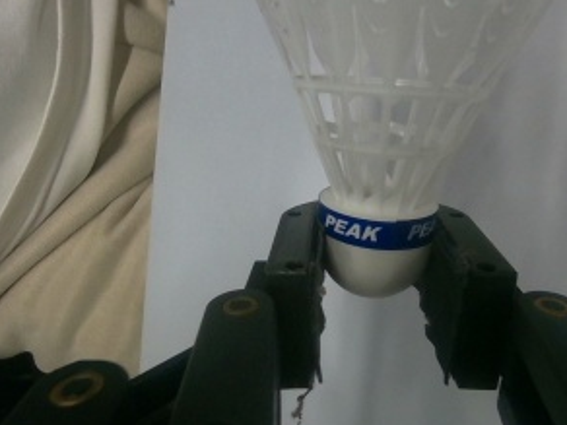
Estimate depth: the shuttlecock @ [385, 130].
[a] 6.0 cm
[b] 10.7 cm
a
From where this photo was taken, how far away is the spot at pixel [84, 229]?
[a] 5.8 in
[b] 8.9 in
b
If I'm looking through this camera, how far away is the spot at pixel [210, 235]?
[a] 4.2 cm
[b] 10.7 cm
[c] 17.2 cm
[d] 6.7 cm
c
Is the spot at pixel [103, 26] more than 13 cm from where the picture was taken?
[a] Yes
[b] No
a
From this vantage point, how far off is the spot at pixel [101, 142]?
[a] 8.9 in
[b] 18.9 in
a
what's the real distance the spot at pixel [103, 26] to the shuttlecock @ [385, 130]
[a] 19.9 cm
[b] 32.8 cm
a
